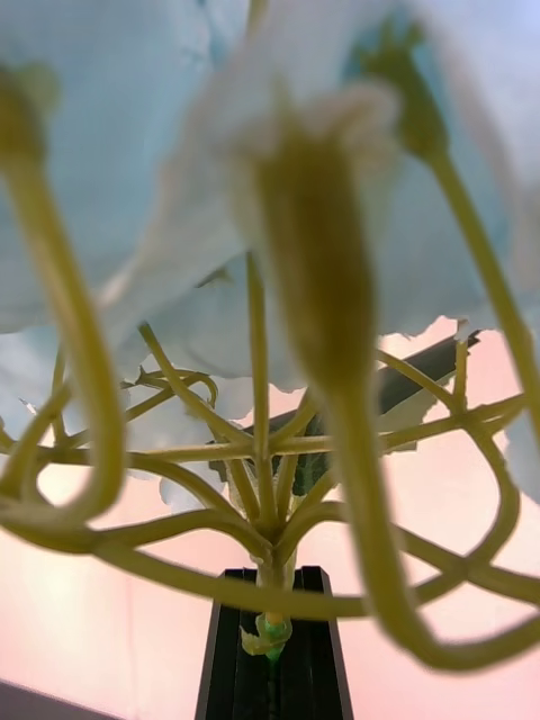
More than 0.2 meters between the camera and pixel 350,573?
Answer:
yes
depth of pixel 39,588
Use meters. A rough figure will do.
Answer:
0.42 meters
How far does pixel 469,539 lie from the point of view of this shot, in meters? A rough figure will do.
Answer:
0.29 meters
